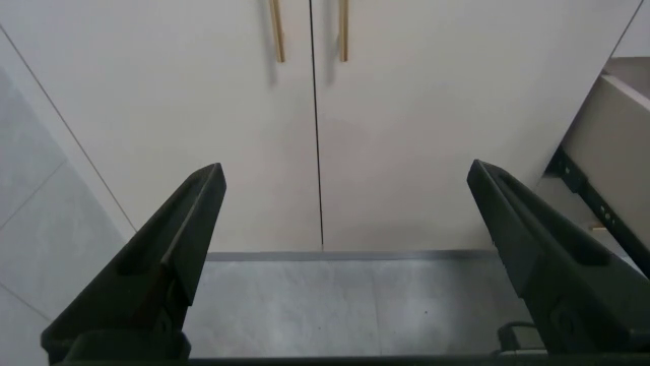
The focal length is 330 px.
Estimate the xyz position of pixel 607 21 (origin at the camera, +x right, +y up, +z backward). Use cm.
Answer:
(36.1, 21.0, -41.7)

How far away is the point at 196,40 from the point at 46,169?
12.90 inches

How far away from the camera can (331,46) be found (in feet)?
1.420

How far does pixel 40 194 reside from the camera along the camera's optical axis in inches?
19.99

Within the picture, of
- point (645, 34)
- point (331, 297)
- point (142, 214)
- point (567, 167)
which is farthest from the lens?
point (331, 297)

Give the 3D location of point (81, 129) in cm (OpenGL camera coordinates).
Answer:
(-37.5, 8.9, -51.1)

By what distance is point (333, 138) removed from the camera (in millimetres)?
531

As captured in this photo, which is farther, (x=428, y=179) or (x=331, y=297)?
(x=331, y=297)

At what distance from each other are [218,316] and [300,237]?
25.8 centimetres

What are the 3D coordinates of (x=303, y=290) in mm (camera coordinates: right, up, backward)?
(-48, -240, -776)

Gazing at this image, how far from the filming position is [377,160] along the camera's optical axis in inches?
22.13

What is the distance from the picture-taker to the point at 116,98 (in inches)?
18.76

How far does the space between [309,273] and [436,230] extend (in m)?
0.318

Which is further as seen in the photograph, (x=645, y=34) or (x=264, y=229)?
(x=264, y=229)

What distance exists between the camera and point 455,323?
0.704 meters

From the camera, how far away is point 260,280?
2.608 feet

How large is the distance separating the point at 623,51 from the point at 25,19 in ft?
2.528

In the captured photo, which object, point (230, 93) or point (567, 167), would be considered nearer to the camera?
point (230, 93)

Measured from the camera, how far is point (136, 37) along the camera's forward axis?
42.1cm

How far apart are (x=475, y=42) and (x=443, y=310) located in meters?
0.553

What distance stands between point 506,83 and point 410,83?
0.138 m

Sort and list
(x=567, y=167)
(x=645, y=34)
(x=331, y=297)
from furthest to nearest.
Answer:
1. (x=331, y=297)
2. (x=567, y=167)
3. (x=645, y=34)

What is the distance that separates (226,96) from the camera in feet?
1.569
